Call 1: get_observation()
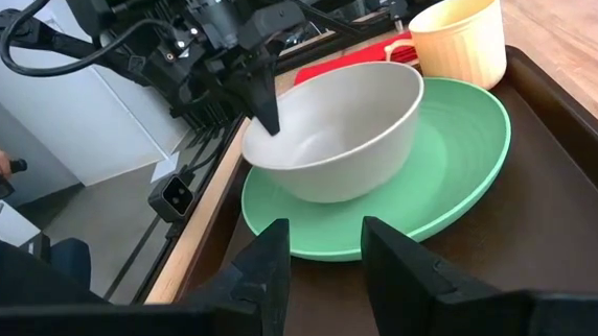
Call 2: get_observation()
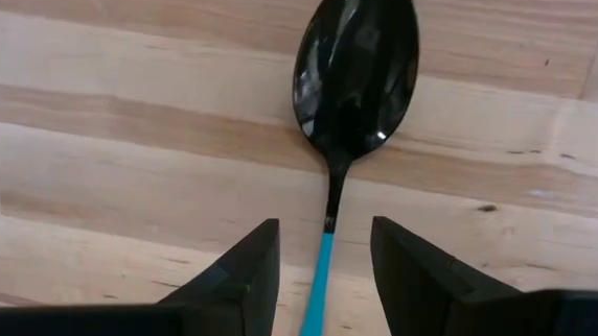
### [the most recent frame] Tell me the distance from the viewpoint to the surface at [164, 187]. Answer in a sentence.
That's 0.145 m.

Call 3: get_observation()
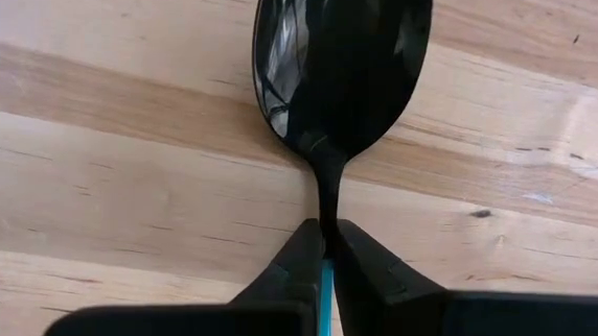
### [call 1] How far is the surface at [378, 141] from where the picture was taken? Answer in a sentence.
It's 0.239 m away.

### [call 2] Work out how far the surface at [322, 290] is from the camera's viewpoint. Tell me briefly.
Depth: 0.151 m.

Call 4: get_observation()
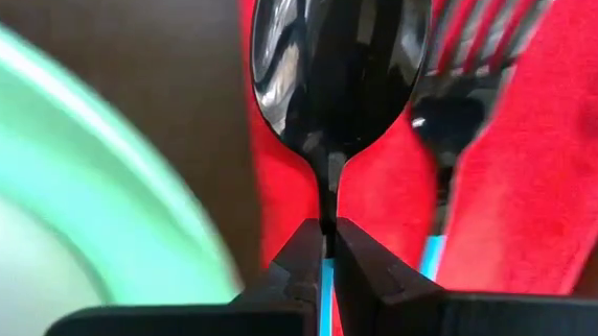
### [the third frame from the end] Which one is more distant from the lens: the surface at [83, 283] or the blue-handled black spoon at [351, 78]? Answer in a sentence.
That's the surface at [83, 283].

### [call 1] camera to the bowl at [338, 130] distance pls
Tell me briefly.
Somewhere near 0.385 m.

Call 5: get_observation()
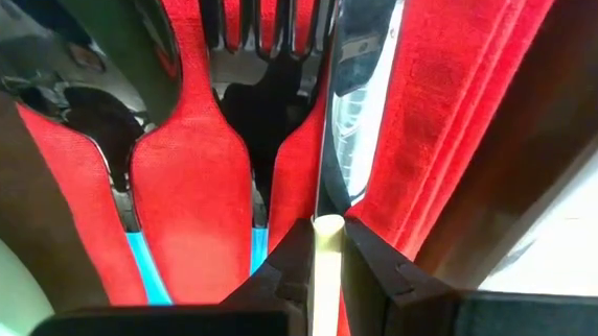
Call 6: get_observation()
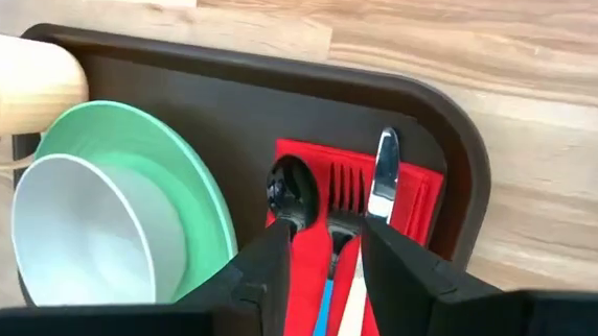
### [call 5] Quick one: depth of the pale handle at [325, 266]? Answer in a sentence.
I'd estimate 0.102 m.

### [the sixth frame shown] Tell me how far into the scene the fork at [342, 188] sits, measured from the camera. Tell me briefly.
Looks like 0.238 m.

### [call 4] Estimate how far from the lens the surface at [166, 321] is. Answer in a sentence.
The camera is 0.033 m from the surface at [166, 321].

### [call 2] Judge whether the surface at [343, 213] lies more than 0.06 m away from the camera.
yes

